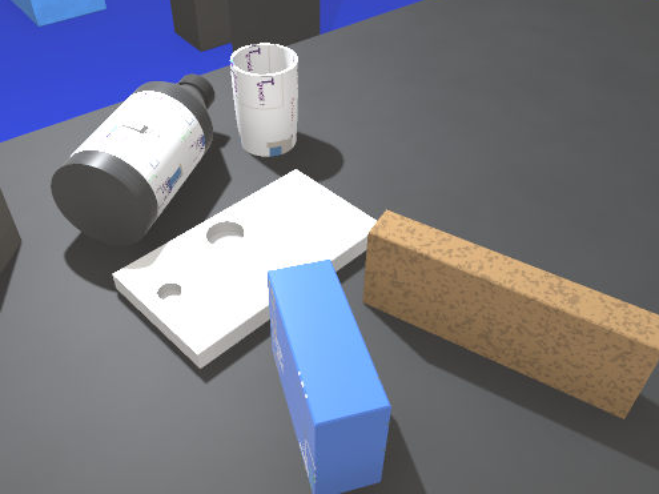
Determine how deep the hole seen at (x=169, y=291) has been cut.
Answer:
approx. 0.3 in
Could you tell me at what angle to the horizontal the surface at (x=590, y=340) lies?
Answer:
approx. 90 degrees
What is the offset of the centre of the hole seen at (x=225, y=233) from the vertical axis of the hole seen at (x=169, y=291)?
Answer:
approx. 2.3 in
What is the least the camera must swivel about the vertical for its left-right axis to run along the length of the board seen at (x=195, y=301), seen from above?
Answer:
approx. 45 degrees
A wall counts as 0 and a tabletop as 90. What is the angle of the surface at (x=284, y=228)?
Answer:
approx. 90 degrees
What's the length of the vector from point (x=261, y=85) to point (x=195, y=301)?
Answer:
approx. 6.8 in
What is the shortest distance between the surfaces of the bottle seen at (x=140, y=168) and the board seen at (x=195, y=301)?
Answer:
approx. 0.5 in
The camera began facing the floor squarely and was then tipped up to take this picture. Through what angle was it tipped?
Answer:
approx. 46 degrees
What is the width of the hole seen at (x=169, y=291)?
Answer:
approx. 0.6 in
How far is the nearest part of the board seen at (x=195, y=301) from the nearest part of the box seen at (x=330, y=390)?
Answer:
approx. 0.8 in
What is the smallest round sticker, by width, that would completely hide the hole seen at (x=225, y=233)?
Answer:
approx. 1.0 in
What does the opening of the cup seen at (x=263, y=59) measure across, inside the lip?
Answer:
approx. 1.8 in
